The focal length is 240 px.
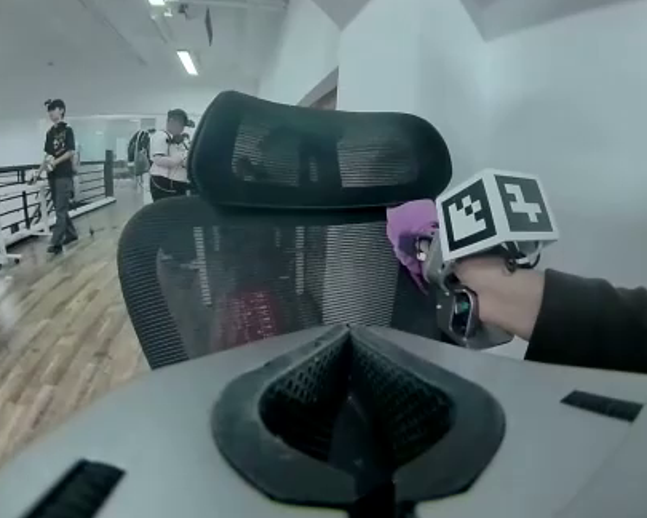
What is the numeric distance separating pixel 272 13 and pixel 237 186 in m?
3.319

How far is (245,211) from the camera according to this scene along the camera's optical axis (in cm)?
29.5

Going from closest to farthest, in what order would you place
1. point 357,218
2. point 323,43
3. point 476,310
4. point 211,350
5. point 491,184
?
point 491,184, point 476,310, point 211,350, point 357,218, point 323,43

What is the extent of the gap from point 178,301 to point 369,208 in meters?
0.291

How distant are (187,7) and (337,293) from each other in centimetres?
351.5

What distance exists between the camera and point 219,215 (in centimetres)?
28.3

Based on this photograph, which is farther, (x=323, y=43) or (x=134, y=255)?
(x=323, y=43)

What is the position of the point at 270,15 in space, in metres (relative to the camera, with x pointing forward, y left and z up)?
(1.983, 0.742, 2.929)

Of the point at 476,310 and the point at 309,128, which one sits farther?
the point at 309,128

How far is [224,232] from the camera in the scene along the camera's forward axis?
0.945ft

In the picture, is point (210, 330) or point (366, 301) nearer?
point (210, 330)

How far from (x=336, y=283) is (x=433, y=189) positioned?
21.9 cm

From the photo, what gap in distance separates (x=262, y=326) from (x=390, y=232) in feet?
0.739

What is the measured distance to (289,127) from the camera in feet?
0.981

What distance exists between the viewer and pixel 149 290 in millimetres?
250

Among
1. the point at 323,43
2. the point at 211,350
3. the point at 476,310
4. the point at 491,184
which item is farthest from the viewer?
the point at 323,43

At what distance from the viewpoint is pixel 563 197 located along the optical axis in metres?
0.280

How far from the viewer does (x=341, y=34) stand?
1.868ft

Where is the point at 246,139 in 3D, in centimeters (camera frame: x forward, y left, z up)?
(26.8, 9.9, 14.5)

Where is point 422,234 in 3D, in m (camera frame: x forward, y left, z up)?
(0.316, -0.138, 0.032)

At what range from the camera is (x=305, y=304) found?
0.343m

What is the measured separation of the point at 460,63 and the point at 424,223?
36.7cm

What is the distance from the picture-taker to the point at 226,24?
7.182ft
